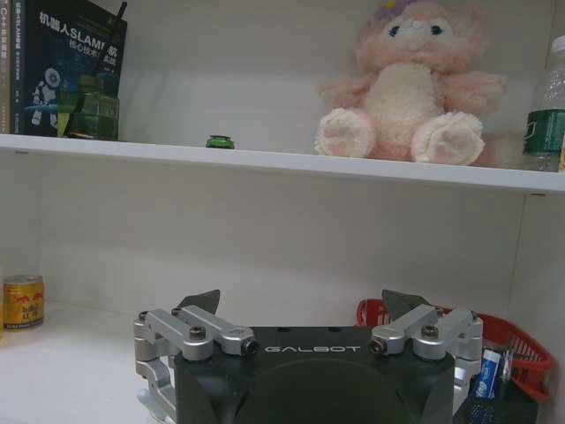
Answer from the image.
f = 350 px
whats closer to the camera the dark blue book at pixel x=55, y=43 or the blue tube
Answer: The blue tube
